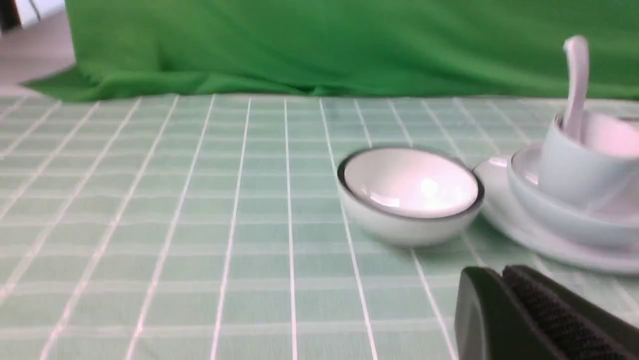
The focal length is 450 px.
[request] Estimate how far the spot at pixel (431, 238) lies from the spot at pixel (194, 210) in the physical scene. (Unit: centimeters)
[reply] 19.8
[request] Estimate the distance from the camera to the spot at pixel (444, 195). (Unit: centimeters)
[reply] 37.0
[request] Determine the distance from the spot at pixel (444, 195) to the spot at pixel (264, 153). (Unit: centimeters)
[reply] 20.2
[request] If I'm looking through this camera, how far away is the spot at pixel (29, 134)? (Unit: centimeters)
[reply] 48.6
